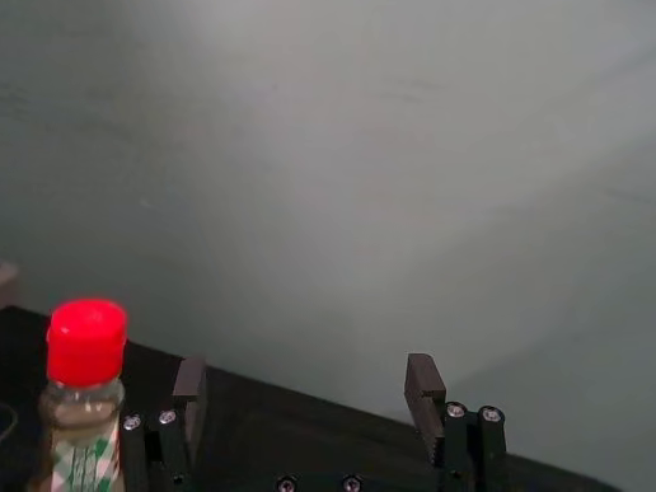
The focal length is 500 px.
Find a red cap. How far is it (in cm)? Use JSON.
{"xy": [87, 329], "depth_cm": 19.7}
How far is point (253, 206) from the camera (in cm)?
74.4
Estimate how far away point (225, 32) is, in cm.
70.3
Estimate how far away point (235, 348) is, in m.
0.799
